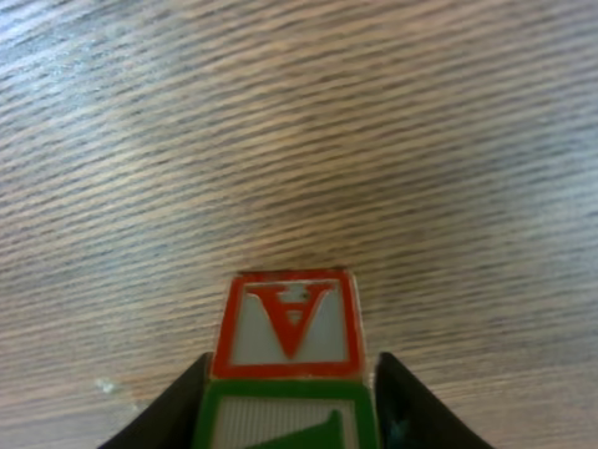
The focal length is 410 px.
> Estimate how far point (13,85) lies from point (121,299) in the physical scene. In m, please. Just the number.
0.057
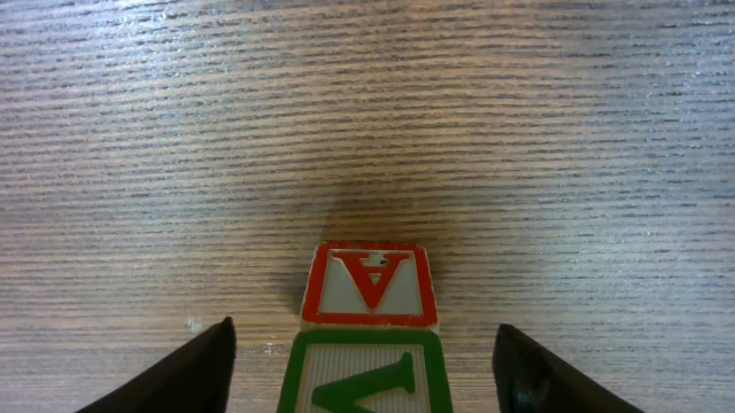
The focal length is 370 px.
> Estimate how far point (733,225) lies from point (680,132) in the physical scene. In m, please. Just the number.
0.035
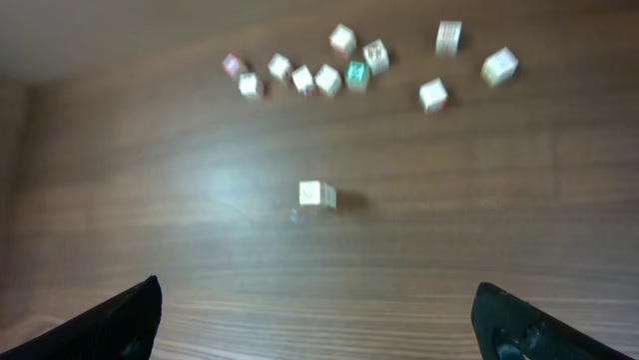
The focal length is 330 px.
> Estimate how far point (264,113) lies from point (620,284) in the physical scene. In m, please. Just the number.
0.567
